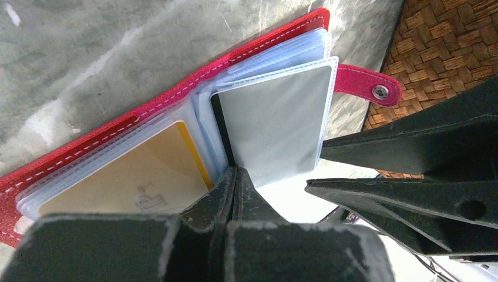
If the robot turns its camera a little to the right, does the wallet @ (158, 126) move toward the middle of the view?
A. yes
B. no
B
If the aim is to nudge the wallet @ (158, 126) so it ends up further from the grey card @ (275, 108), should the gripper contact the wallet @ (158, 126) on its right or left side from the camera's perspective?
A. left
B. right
B
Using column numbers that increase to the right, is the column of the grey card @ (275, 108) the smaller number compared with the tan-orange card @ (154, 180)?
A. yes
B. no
B
